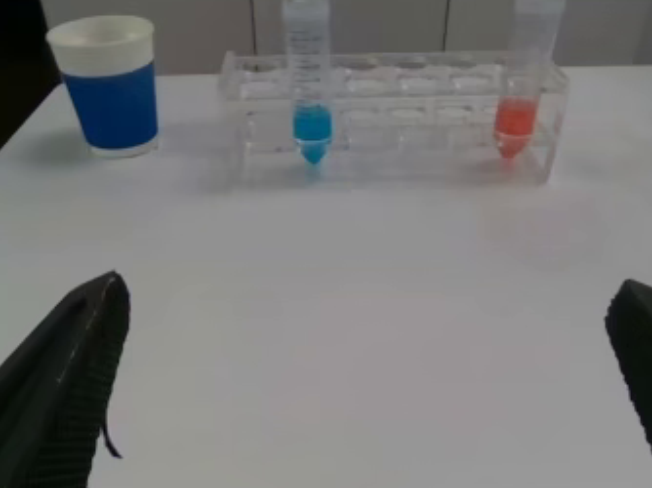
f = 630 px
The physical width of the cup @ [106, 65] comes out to 64 mm.
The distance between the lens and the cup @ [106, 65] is 454 mm.
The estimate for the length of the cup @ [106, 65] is 108 mm.
